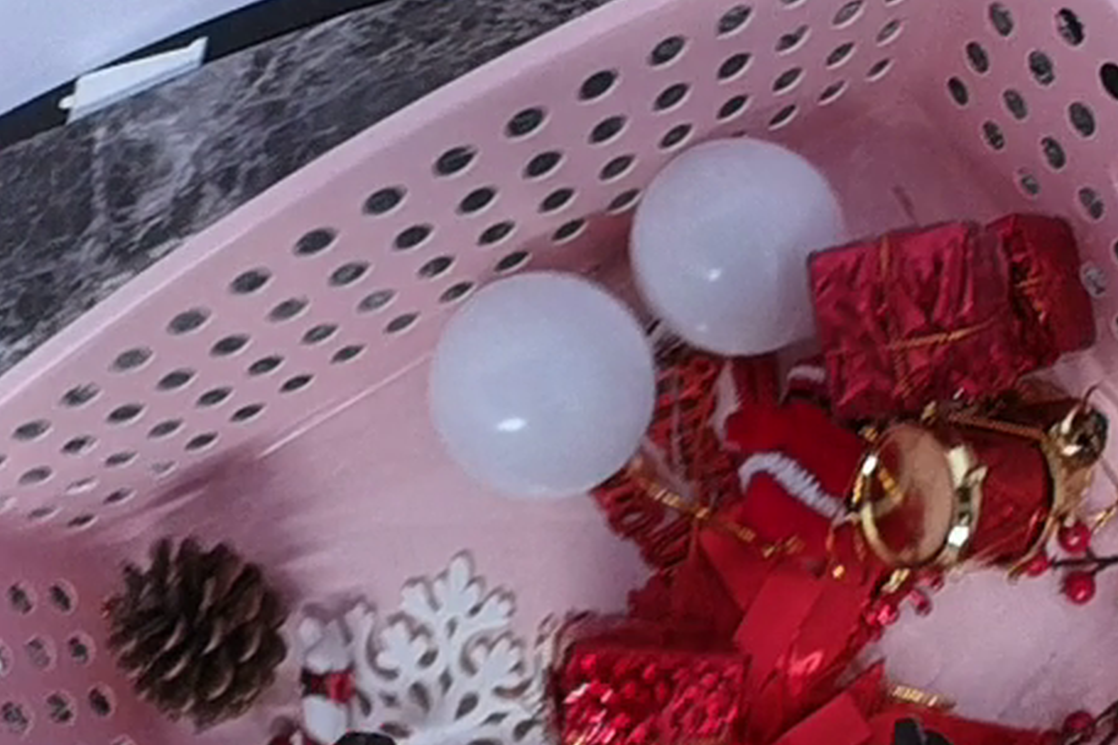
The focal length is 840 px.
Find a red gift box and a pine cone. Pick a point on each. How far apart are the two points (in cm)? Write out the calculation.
Red gift box: at (947, 307), depth ~ 14.7 cm
Pine cone: at (194, 626), depth ~ 16.2 cm
Offset across the image ~ 17.0 cm
Depth offset = 16.2 - 14.7 = 1.5 cm
Distance = sqrt(offset across the image**2 + depth offset**2) = sqrt(17.0**2 + 1.5**2) = 17.1 cm
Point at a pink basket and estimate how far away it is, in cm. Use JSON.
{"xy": [366, 207], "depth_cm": 15.0}
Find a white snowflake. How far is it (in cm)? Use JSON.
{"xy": [447, 707], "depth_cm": 18.2}
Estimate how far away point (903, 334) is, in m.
0.150
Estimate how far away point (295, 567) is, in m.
0.196
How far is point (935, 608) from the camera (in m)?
0.183
